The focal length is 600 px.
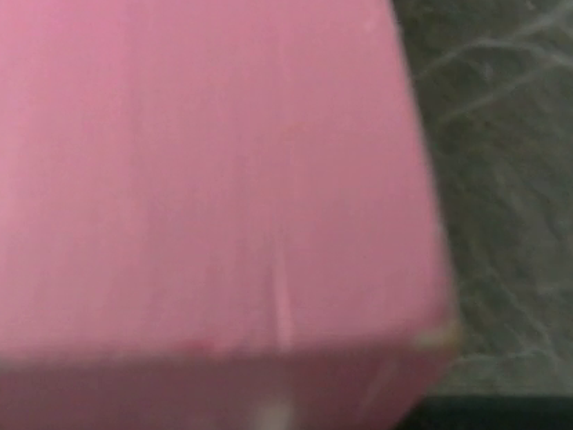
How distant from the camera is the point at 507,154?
22.5 centimetres

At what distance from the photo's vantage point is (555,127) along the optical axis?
210 mm

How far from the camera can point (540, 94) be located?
0.715ft

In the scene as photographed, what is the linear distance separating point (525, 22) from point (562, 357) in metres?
0.126

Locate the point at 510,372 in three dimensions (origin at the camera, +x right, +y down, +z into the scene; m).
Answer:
(0.075, 0.053, 0.204)

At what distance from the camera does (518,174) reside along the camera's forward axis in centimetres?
21.8

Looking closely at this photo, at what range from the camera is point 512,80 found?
23.0 cm

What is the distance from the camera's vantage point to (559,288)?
195 mm

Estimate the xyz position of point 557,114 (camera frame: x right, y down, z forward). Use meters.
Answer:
(0.094, -0.035, 0.210)

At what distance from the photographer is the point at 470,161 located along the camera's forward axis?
9.43 inches

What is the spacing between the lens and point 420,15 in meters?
0.287

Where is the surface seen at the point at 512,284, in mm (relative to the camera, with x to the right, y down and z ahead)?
(79, 24, 210)

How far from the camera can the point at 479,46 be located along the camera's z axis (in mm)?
249
